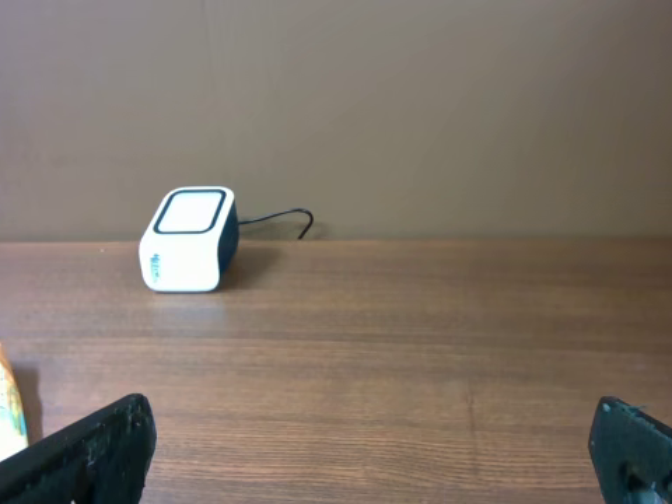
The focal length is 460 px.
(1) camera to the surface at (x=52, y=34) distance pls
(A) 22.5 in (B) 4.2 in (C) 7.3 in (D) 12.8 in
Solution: A
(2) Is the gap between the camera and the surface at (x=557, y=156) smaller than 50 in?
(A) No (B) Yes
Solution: B
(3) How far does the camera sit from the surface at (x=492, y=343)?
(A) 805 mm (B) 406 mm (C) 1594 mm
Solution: B
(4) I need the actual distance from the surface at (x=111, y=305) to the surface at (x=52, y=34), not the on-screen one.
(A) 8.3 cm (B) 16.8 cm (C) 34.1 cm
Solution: C
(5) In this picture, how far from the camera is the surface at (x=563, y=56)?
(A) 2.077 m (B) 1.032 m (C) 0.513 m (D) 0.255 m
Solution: C
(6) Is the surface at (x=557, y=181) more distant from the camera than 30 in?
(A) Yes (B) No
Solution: B
